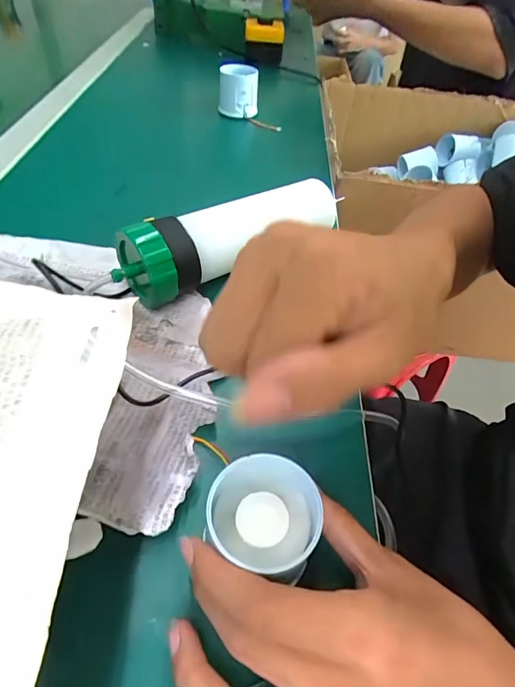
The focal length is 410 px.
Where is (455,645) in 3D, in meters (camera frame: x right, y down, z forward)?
(0.077, 0.117, 0.160)

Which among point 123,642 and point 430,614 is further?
point 123,642

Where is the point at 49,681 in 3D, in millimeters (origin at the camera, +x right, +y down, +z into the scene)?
(-86, 140, 175)

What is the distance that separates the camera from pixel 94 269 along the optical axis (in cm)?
34.5

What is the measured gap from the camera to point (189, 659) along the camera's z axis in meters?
0.166

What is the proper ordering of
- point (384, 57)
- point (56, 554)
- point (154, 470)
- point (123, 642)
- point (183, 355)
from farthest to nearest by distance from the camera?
point (384, 57), point (183, 355), point (154, 470), point (123, 642), point (56, 554)

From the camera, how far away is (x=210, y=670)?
0.531ft

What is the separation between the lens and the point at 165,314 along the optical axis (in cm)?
31.8

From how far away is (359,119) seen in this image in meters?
0.729

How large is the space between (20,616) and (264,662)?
0.289 ft

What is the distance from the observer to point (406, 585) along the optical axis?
0.178 meters

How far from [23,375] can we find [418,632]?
7.18 inches

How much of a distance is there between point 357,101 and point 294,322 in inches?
28.71

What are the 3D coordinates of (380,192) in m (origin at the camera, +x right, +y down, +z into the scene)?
(0.139, -0.171, 0.466)

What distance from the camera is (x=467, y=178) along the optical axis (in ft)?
2.353

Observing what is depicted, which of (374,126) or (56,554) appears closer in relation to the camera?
(56,554)

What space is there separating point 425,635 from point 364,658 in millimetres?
30

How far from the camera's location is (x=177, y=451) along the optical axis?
0.240 meters

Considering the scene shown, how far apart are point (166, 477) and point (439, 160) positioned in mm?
724

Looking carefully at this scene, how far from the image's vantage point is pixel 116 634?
0.191 m

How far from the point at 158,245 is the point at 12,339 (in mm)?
133

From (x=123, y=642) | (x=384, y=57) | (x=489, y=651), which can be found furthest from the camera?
(x=384, y=57)

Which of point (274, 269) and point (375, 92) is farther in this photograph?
point (375, 92)
